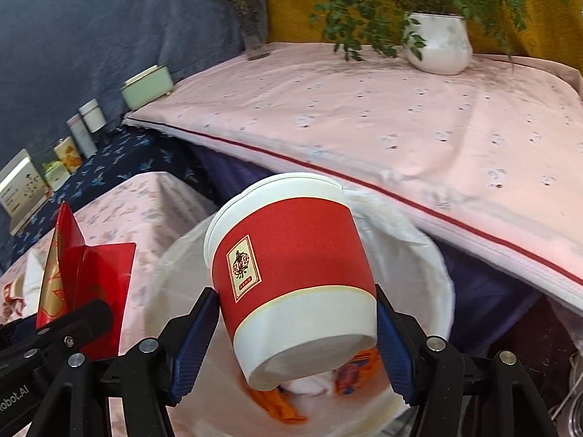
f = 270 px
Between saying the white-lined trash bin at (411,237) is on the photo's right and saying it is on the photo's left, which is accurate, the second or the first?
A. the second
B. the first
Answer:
B
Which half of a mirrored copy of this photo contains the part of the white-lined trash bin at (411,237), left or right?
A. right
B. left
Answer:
B
